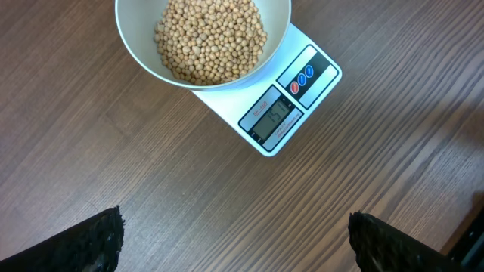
- distance gripper fingertips→the white bowl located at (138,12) (millimeters)? Roughly is fine. Reply in plain English.
- The distance from the fingertips to the white bowl is 252 mm.
- In this image, is the scale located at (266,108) less than 370 mm from the tips of the fingers? True or false?
- True.
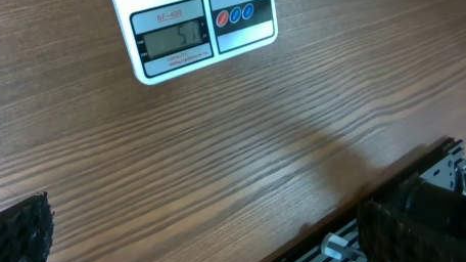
- distance gripper fingertips→the scale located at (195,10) (millimeters)? Roughly is fine. Reply in plain English.
- The distance from the fingertips to the scale is 223 mm.
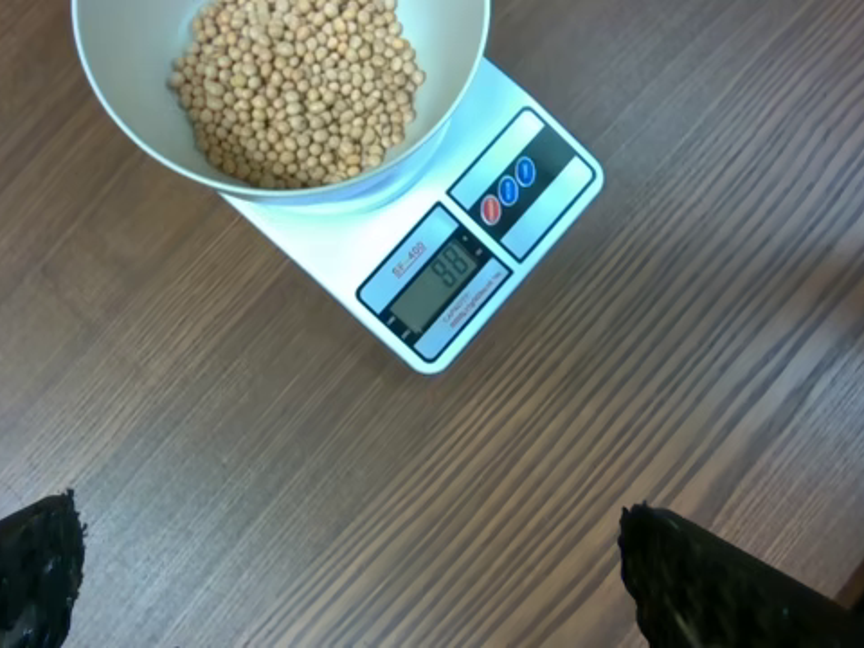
- distance gripper fingertips→the scale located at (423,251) (millimeters)? Roughly is fine. Reply in plain English.
- The distance from the fingertips to the scale is 225 mm.
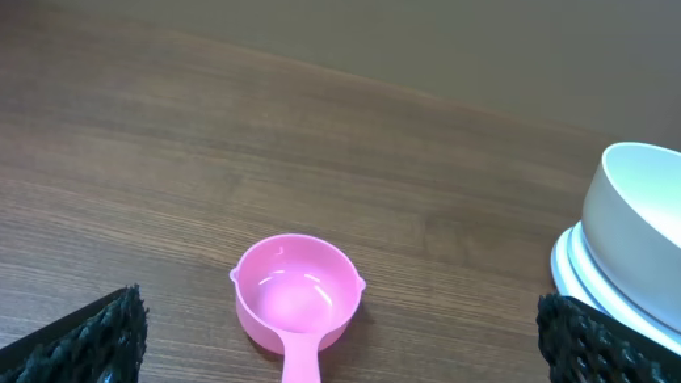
- distance gripper fingertips→the pink scoop (millimeters)? Roughly is fine. Reply in plain English.
- The distance from the fingertips to the pink scoop is 191 mm.
